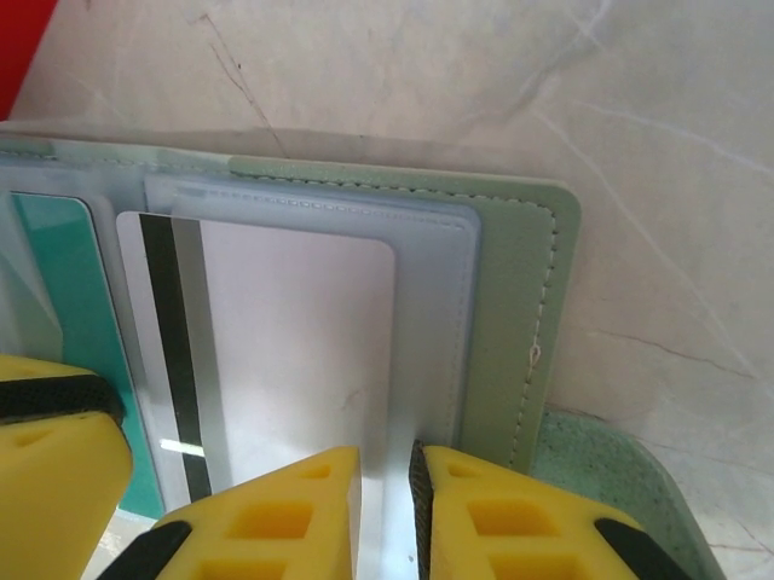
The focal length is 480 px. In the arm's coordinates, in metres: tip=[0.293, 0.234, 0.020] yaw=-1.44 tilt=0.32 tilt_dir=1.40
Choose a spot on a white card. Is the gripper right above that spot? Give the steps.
White card: pixel (302, 351)
Going straight down, the gripper lands at: (393, 460)
Gap right in the picture ≈ -0.017 m
Gap up in the picture ≈ 0.022 m
Picture right, in the arm's axes = (cos(yaw), sin(yaw)) = (cos(-1.44), sin(-1.44)) = (0.130, -0.991)
Picture up, in the arm's axes = (-sin(yaw), cos(yaw)) = (0.991, 0.130)
Move = gap right × picture right + gap up × picture up = -0.017 × (0.130, -0.991) + 0.022 × (0.991, 0.130) = (0.020, 0.020) m
Goal = tip + move = (0.293, 0.234) + (0.020, 0.020) = (0.313, 0.254) m
Distance to move = √(0.020² + 0.020²) = 0.028 m
Lined up (within 0.02 m)? 0.028 ≥ 0.02, so no
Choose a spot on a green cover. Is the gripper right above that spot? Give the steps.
Green cover: pixel (514, 313)
Going straight down, the gripper lands at: (393, 460)
Gap right in the picture ≈ 0.021 m
Gap up in the picture ≈ 0.035 m
Picture right, in the arm's axes = (cos(yaw), sin(yaw)) = (cos(-1.44), sin(-1.44)) = (0.130, -0.991)
Picture up, in the arm's axes = (-sin(yaw), cos(yaw)) = (0.991, 0.130)
Move = gap right × picture right + gap up × picture up = 0.021 × (0.130, -0.991) + 0.035 × (0.991, 0.130) = (0.037, -0.016) m
Goal = tip + move = (0.293, 0.234) + (0.037, -0.016) = (0.330, 0.218) m
Distance to move = √(0.037² + (-0.016)²) = 0.040 m
Lined up (within 0.02 m)? 0.040 ≥ 0.02, so no
